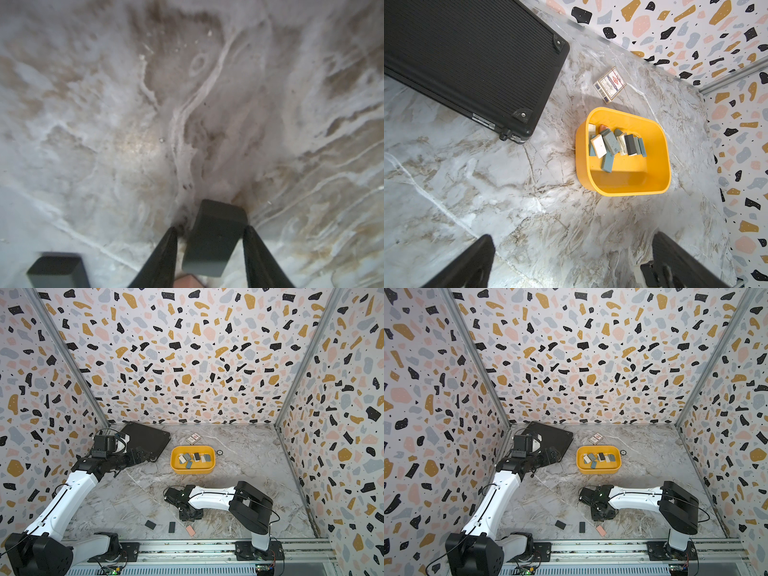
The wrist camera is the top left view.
1. Please say distance from gripper finger tip until the dark eraser @ 213,249.
0.9 cm.
